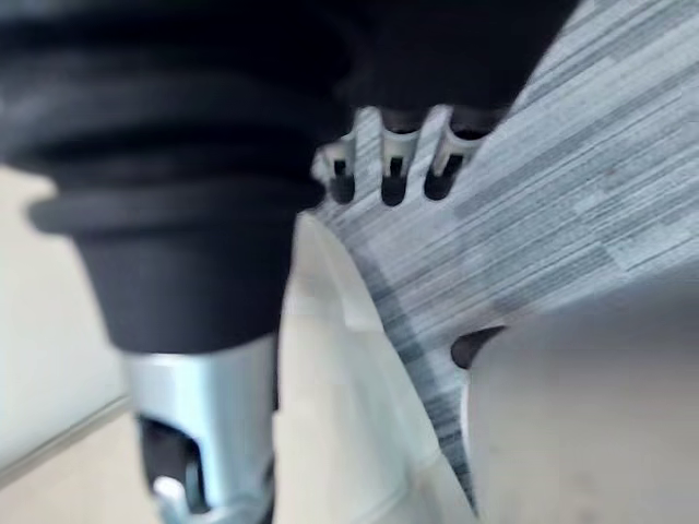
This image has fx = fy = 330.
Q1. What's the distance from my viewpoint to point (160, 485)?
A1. 60 mm

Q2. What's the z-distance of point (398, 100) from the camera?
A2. 79 mm

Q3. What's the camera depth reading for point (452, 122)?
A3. 121 mm

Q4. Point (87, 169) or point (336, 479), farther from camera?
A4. point (336, 479)

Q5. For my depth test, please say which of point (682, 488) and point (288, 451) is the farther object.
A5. point (288, 451)

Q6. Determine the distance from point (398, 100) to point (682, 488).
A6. 142 mm

